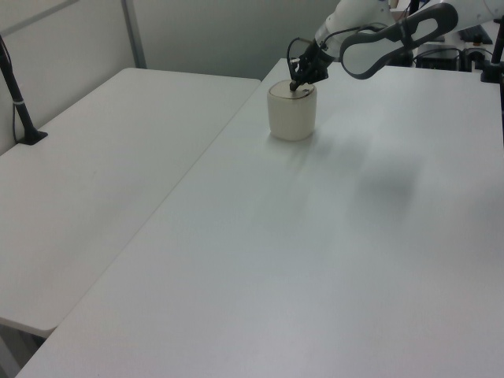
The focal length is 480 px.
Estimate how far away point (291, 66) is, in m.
1.252
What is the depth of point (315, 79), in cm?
131.0
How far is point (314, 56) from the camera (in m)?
1.209
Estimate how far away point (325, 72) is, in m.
1.298
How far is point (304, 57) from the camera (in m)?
1.237
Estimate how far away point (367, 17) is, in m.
1.082
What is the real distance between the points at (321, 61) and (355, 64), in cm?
17.8
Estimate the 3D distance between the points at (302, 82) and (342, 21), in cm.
23.9
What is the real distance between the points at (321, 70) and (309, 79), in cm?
5.0
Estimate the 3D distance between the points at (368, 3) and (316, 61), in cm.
20.3
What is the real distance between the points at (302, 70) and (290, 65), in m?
0.040
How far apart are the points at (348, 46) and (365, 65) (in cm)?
5.8
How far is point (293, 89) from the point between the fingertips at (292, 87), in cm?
1.0
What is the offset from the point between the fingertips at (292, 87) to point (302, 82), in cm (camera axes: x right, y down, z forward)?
2.5, -0.7, -3.7
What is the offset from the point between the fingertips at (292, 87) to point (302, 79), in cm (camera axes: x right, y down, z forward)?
2.3, -1.3, -3.9
